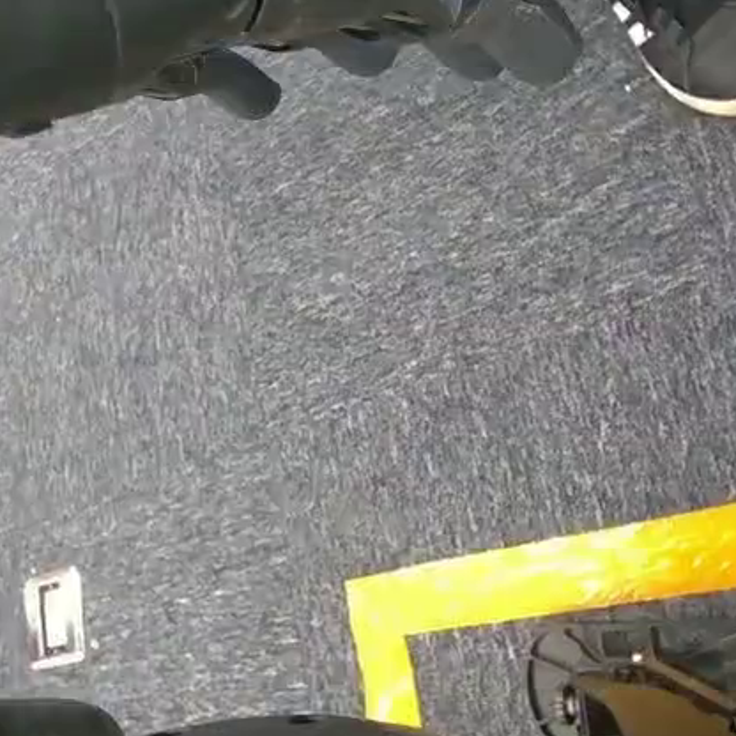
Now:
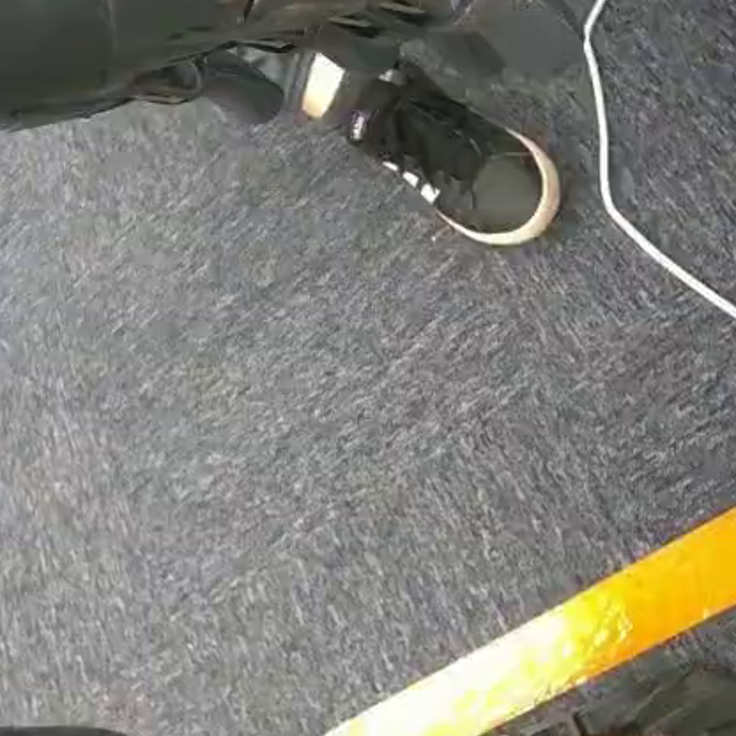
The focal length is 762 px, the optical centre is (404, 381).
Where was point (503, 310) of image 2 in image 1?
[688, 189]
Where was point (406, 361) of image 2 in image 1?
[562, 223]
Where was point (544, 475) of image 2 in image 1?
[685, 381]
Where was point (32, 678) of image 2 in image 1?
[135, 443]
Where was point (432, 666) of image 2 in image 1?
[516, 538]
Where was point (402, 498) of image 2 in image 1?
[525, 366]
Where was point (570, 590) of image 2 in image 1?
[681, 505]
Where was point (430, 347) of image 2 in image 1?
[593, 213]
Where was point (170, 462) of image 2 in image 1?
[294, 271]
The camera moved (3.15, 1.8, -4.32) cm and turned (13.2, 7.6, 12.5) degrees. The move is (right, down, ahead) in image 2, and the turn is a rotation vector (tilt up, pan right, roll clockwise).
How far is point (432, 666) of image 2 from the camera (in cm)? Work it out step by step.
Same point in image 1: (516, 538)
Lens distortion: small
With the camera's turn undone = (516, 538) rotated by (-13.2, -7.6, -12.5) degrees = (472, 709)
Disparity in y = 709 − 666 = 43 px
Pixels from centre = 709 − 381 = 328 px
Depth = (focal length × move down − pixels from centre × move ahead) ÷ disparity = (762 × 1.8 − 328 × (-4.32)) ÷ 43 = (1371.6 − (-1416.96)) ÷ 43 = 2788.56 ÷ 43 = 64.9 cm
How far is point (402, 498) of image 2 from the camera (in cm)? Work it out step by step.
Same point in image 1: (525, 366)
Lens distortion: small
With the camera's turn undone = (525, 366) rotated by (-13.2, -7.6, -12.5) degrees = (438, 527)
Disparity in x = 438 − 402 = 36 px
Pixels from centre = 438 − 404 = 34 px
Depth = (focal length × move right − pixels from centre × move ahead) ÷ disparity = (762 × 3.15 − 34 × (-4.32)) ÷ 36 = (2400.3 − (-146.88)) ÷ 36 = 2547.18 ÷ 36 = 70.8 cm
